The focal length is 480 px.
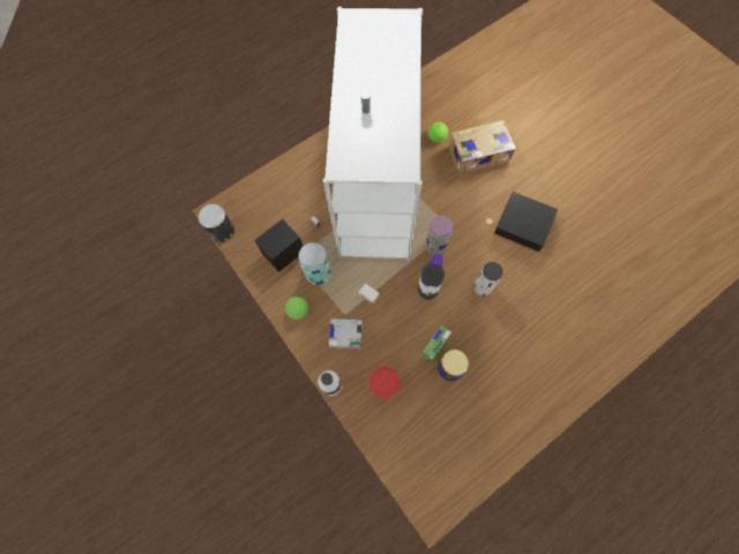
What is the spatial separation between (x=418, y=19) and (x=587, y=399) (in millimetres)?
1058

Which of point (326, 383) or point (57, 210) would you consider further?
point (57, 210)

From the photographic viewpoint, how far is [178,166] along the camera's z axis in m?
2.57

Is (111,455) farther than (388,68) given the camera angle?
Yes

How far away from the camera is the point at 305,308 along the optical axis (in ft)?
4.31

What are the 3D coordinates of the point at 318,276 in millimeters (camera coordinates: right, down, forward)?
(-141, -2, 1318)

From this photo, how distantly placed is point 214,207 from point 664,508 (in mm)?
2091

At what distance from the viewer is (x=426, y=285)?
4.136ft

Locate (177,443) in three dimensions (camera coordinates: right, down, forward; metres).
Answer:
(-0.835, 0.725, 2.082)

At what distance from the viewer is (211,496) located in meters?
2.01

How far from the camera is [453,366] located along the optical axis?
3.942 feet

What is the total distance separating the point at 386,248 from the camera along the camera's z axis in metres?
1.41

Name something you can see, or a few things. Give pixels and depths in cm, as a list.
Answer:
- jar [315,263]: 126.0 cm
- bottle [329,382]: 116.1 cm
- box [435,344]: 124.9 cm

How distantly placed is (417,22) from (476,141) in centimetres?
41.5

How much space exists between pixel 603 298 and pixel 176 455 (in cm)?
180.1

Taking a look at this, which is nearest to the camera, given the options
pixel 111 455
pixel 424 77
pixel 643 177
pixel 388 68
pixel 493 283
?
pixel 388 68

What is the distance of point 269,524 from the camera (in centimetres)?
196.6

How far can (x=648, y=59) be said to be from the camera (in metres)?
1.65
